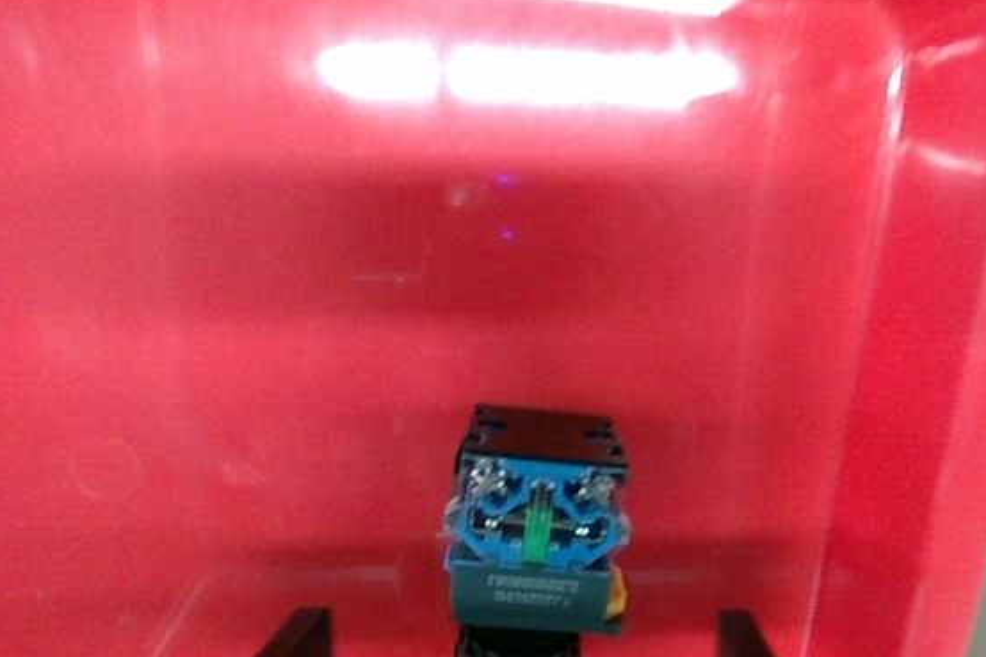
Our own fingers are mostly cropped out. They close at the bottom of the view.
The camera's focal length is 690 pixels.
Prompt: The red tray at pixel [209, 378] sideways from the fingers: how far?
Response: 6.9 centimeters to the left

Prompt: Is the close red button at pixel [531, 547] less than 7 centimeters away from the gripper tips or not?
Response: yes

